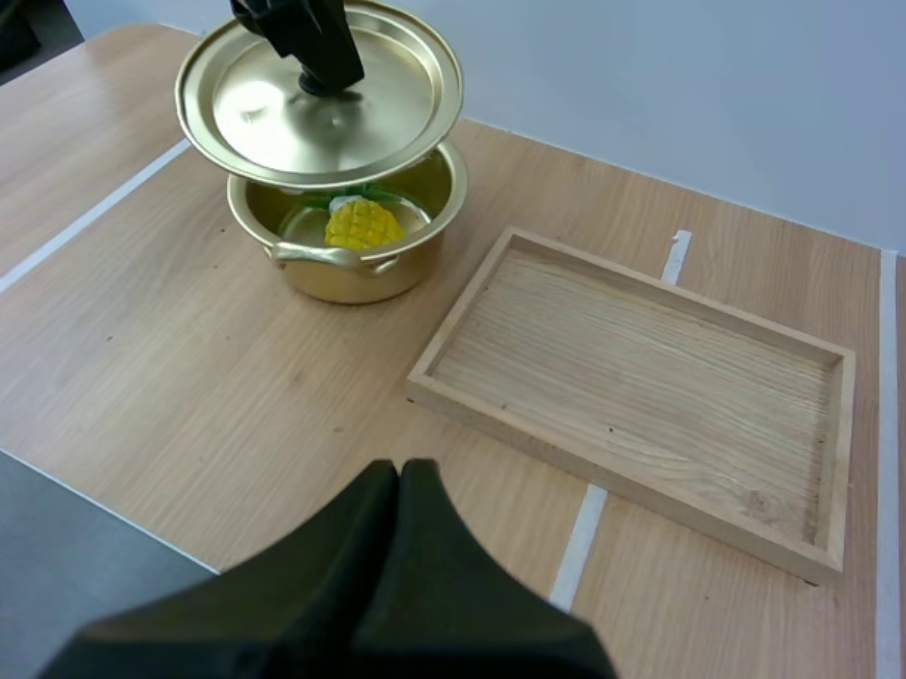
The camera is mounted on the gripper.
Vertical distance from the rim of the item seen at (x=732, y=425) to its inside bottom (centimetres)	1.6 cm
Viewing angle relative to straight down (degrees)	36°
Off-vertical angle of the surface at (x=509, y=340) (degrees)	90°
